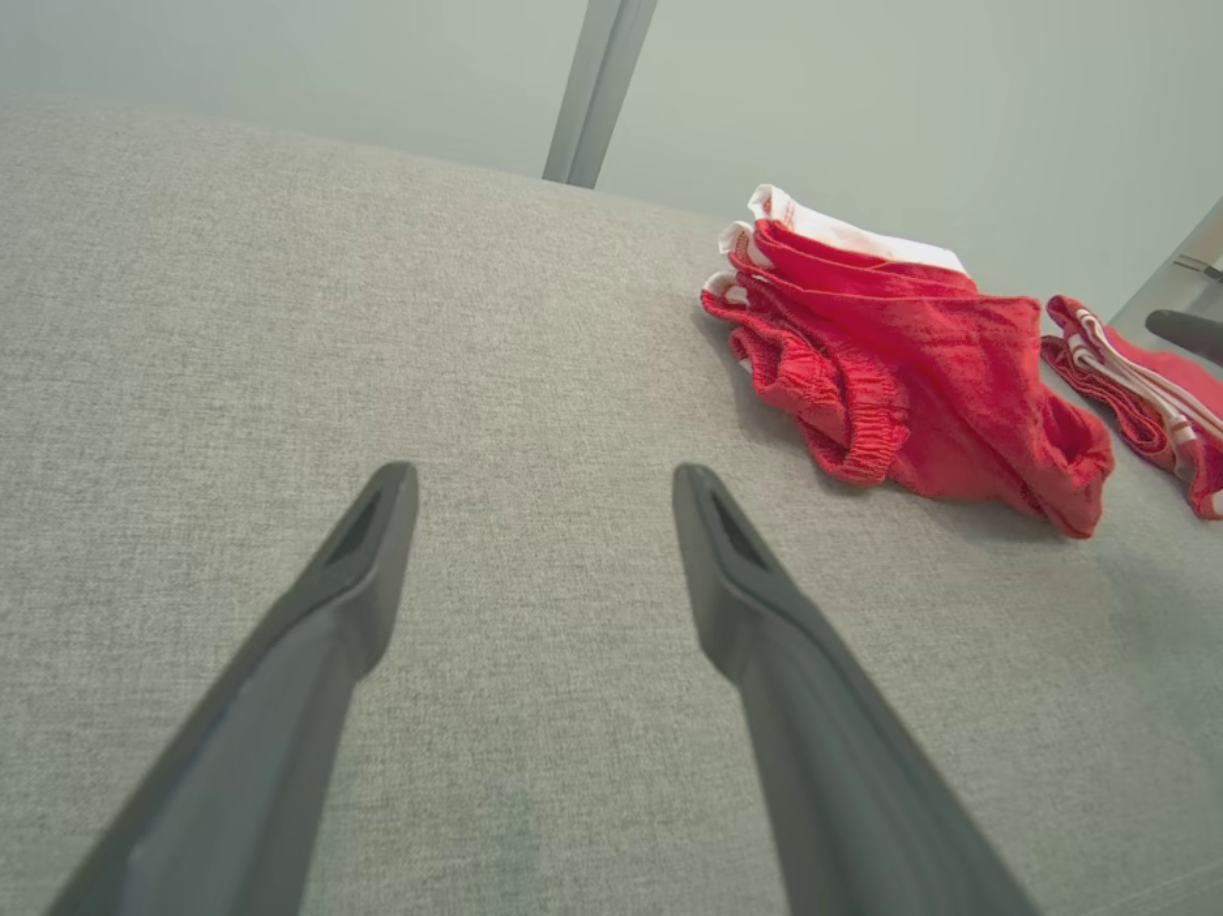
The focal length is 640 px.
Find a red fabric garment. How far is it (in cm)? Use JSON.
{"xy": [888, 354], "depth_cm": 26.0}
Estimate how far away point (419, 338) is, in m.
0.25
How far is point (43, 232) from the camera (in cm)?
23.9
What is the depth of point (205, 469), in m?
0.19
